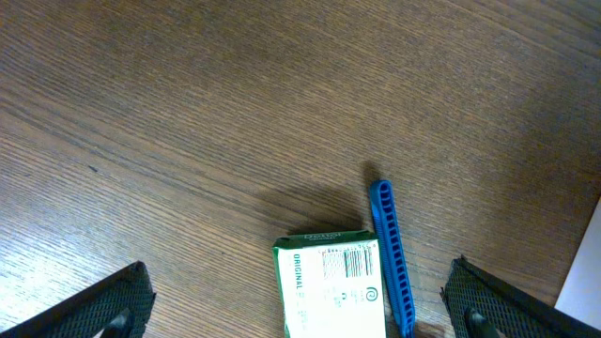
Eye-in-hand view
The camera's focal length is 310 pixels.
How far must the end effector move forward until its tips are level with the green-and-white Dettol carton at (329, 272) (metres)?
0.045 metres
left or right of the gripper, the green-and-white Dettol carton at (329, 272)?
Right
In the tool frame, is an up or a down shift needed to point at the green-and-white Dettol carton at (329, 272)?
Down
